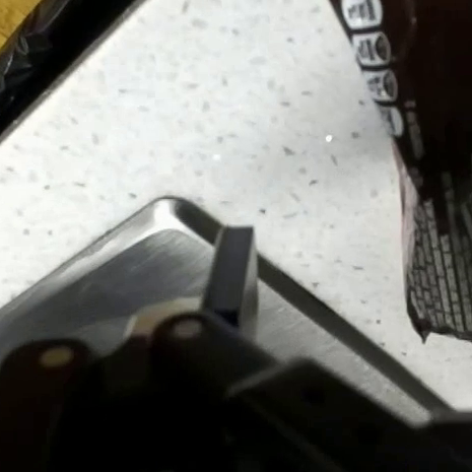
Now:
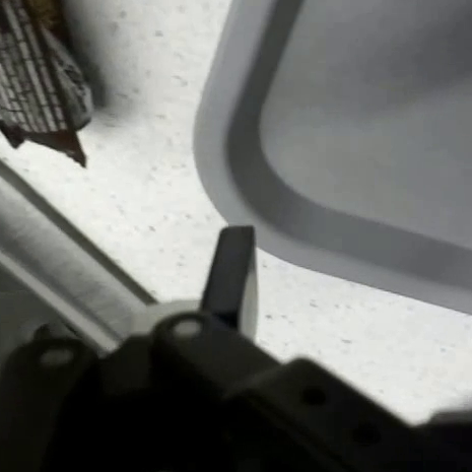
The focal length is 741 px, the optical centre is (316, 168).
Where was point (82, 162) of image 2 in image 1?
out of view
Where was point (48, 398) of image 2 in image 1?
on the gripper
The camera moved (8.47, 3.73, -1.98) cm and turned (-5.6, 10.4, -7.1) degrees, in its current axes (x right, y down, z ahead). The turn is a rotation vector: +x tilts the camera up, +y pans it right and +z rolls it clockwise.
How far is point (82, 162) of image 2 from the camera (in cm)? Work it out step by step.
Same point in image 1: out of view, so can't triangulate
Depth ≈ 23.8 cm
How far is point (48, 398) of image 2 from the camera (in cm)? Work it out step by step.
Same point in image 1: it moves with the camera, so can't triangulate
Depth ≈ 9.7 cm
